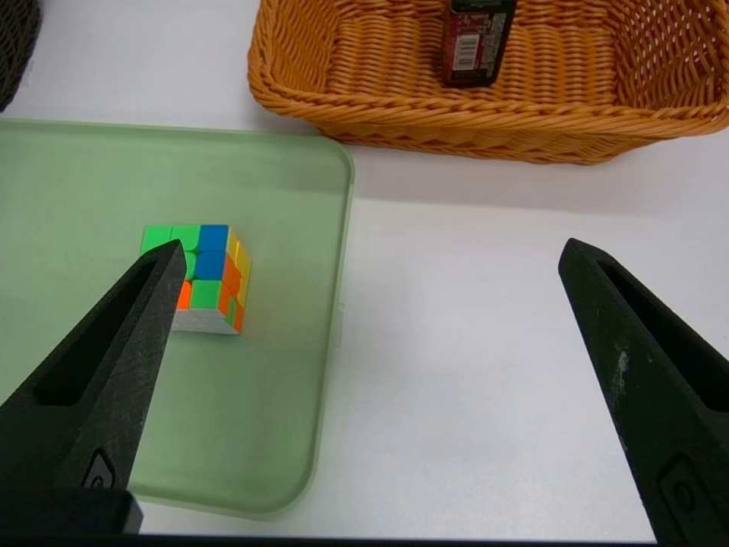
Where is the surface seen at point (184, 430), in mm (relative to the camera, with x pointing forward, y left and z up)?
(311, 117, -102)

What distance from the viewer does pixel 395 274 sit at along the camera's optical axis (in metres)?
0.351

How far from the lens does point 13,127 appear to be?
1.304 ft

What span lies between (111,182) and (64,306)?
0.106 meters

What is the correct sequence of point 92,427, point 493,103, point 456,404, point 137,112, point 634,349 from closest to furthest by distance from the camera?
point 92,427 → point 634,349 → point 493,103 → point 456,404 → point 137,112

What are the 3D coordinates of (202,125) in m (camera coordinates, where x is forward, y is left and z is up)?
(0.401, 0.135, 0.123)

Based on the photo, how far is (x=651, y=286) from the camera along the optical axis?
346 millimetres

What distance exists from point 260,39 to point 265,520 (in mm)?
305

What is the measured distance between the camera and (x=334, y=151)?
38.0 centimetres

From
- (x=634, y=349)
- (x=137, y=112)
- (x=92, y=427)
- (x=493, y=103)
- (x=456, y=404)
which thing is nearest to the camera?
(x=92, y=427)

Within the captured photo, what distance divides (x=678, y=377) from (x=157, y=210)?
0.365 m

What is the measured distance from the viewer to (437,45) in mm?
412

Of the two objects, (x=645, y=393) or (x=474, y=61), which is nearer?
(x=645, y=393)

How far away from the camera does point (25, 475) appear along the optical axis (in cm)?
5.8

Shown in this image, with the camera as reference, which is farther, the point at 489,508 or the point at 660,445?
the point at 489,508

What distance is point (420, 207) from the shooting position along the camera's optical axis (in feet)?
1.216

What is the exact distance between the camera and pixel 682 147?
0.387 metres

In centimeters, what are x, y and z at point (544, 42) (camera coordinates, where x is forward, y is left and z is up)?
(40.9, -14.5, 18.6)

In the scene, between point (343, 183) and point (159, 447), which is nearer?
point (159, 447)

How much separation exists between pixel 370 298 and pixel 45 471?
11.37 inches

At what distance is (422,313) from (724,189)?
238mm

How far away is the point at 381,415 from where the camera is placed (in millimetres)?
315
